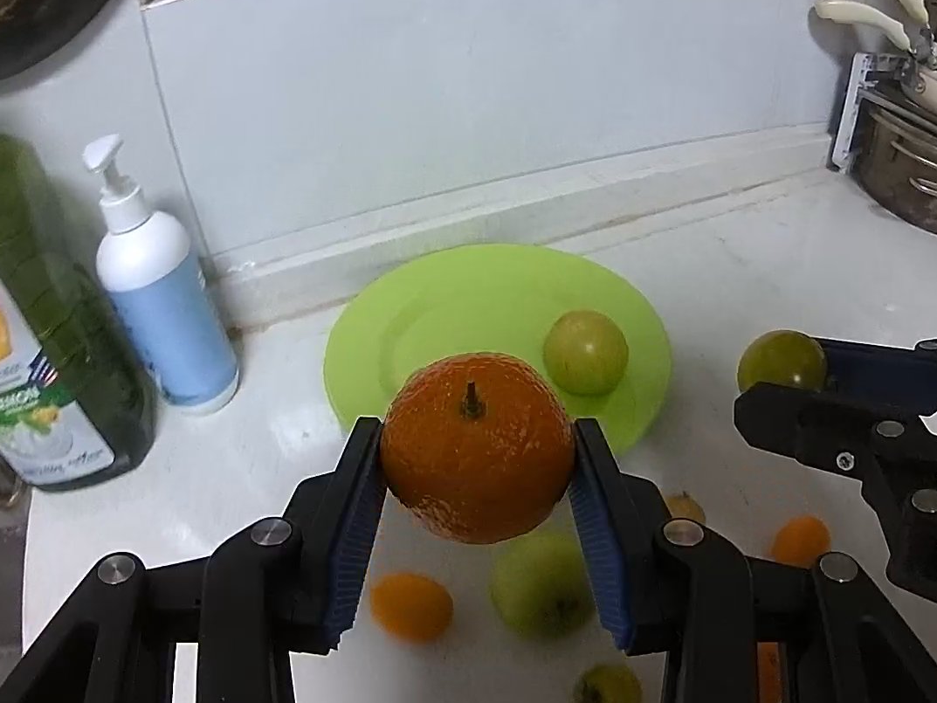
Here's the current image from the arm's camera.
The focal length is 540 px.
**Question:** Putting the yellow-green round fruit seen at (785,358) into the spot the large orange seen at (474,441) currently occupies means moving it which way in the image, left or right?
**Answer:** left

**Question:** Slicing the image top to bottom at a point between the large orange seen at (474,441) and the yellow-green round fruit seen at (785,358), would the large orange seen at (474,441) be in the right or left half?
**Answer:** left

